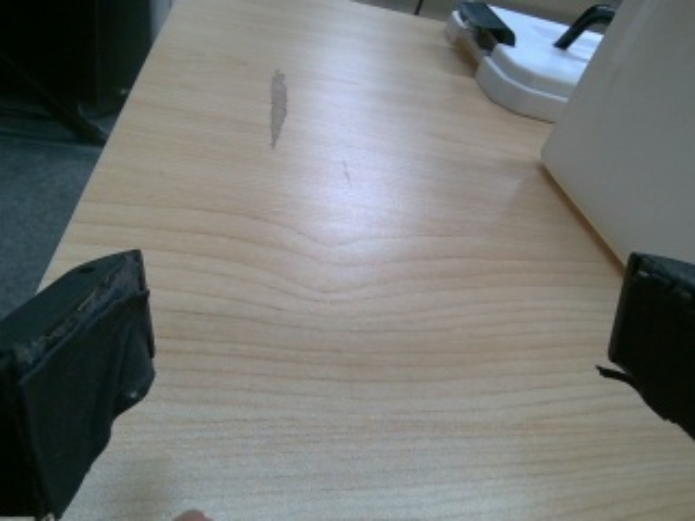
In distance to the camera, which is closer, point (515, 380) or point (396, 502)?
point (396, 502)

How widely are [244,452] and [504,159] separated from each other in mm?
246

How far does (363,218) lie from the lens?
22.4 cm

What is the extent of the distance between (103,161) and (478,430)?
19.1 centimetres

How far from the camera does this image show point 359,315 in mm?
180

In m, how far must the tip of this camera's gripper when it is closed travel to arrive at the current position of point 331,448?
0.06

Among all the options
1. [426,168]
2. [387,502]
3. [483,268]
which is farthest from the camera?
[426,168]

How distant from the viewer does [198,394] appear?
14.2 cm

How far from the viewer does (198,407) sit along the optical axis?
13.9 centimetres

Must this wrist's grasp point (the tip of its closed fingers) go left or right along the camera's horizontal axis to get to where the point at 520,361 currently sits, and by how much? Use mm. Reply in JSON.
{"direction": "right", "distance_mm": 61}

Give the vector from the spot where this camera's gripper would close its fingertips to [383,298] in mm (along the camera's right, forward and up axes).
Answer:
(8, 76, -8)

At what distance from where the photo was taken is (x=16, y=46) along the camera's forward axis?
116.1cm

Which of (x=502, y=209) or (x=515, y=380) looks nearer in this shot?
(x=515, y=380)

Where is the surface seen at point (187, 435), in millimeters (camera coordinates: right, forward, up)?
(-46, 133, -50)

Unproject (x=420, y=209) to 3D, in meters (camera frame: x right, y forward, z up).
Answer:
(0.037, 0.241, 0.026)

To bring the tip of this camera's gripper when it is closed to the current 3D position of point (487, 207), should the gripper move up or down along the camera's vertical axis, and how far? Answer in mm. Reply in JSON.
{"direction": "up", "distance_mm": 36}

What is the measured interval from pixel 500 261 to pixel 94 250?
0.18m

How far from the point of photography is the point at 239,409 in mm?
142

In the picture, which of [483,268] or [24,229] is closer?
[483,268]

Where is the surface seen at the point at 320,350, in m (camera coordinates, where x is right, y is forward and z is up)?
(-0.010, 0.164, -0.031)

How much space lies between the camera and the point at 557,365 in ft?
0.61

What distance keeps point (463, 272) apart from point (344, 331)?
0.232 feet

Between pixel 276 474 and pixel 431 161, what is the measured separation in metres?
0.20

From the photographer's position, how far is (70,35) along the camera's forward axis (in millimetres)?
1161

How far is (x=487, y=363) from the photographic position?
17.9 centimetres

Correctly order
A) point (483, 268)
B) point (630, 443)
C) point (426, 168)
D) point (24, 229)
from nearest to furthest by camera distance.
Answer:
1. point (630, 443)
2. point (483, 268)
3. point (426, 168)
4. point (24, 229)

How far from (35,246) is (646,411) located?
118.0 cm
